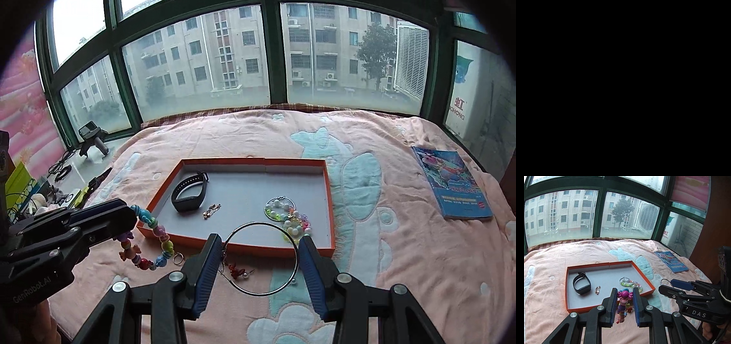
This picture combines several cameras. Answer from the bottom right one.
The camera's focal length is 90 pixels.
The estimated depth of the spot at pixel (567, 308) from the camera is 18.3cm.
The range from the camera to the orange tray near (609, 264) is 39.3cm.
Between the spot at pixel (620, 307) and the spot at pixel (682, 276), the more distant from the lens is the spot at pixel (682, 276).
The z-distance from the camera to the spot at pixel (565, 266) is 34.7cm.
